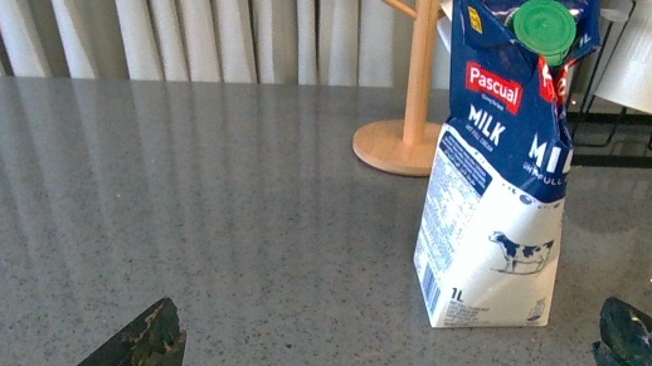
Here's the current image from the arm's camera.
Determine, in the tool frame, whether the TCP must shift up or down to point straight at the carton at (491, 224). Down.
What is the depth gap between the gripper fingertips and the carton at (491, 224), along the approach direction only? 5.8 inches.
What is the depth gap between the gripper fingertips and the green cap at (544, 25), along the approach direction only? 6.7 inches.
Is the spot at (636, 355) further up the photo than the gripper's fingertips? No.
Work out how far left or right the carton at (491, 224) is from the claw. Right: 2.9 inches.
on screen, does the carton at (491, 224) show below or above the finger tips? Above.
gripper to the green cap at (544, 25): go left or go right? Right.
